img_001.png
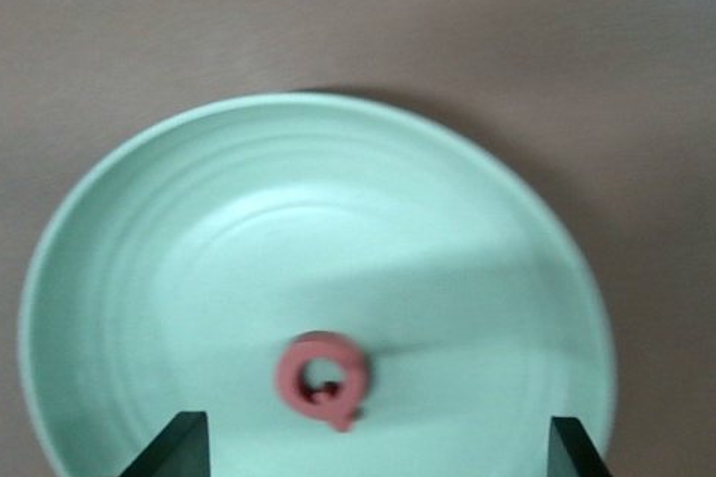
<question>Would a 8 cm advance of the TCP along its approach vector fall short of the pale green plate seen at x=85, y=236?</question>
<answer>no</answer>
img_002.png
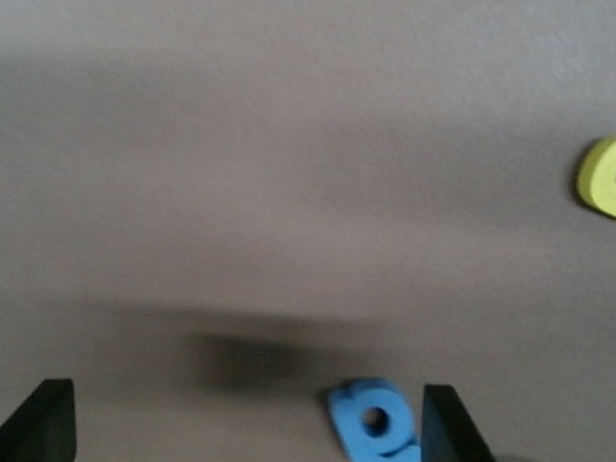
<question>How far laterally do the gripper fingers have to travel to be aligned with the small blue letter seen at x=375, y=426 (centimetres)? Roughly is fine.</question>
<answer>right 4 cm</answer>
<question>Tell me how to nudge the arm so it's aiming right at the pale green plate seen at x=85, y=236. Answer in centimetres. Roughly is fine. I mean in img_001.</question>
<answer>left 10 cm and up 6 cm</answer>
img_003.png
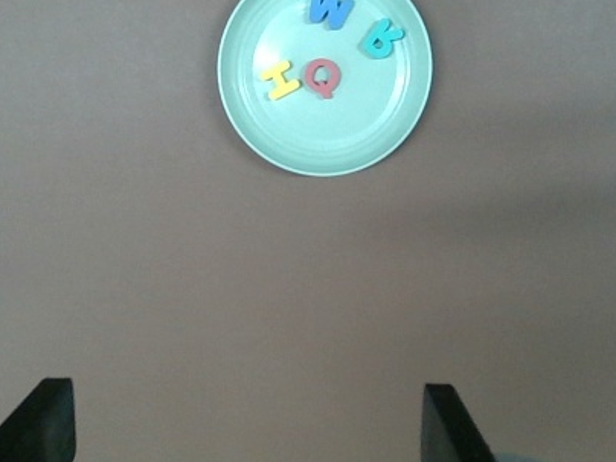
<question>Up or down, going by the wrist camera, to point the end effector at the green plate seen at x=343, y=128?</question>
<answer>up</answer>
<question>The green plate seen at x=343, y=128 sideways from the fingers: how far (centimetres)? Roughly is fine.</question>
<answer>right 7 cm</answer>
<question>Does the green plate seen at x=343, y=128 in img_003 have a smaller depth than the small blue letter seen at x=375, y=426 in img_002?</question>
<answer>no</answer>
